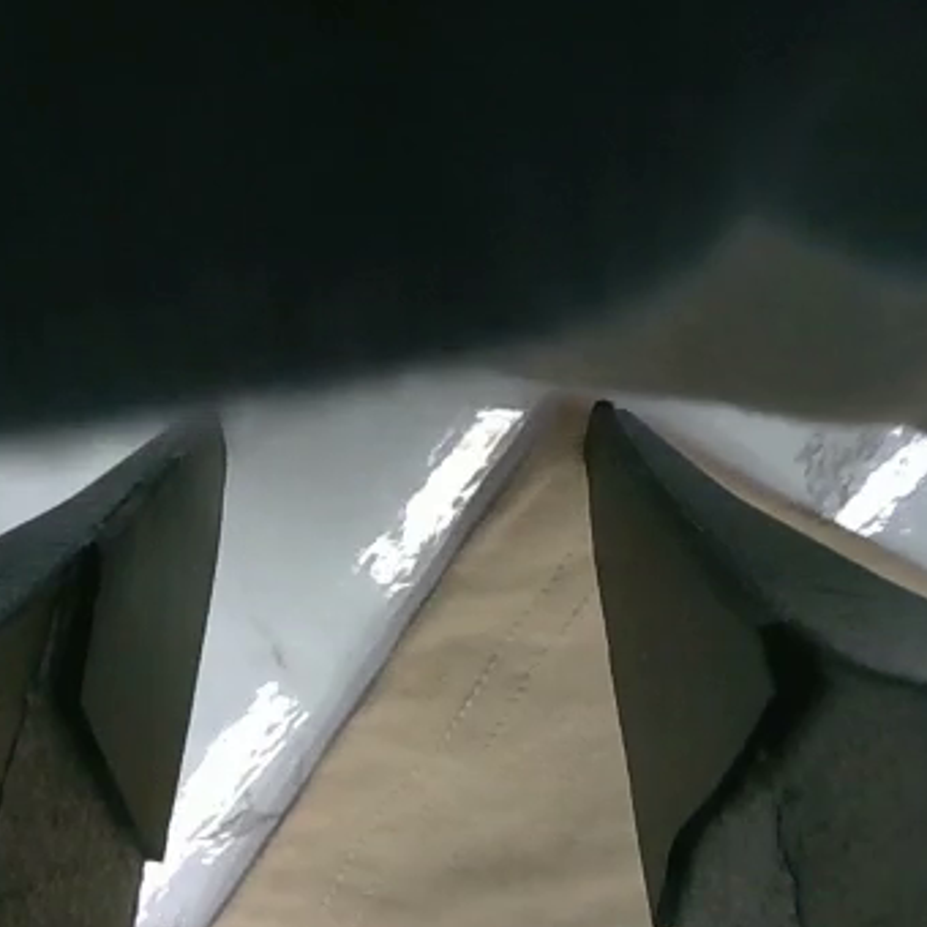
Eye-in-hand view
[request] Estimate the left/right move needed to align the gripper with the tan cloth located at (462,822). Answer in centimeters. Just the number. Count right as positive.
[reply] 1.0
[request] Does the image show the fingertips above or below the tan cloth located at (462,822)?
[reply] above
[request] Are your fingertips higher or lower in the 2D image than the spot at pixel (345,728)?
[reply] higher
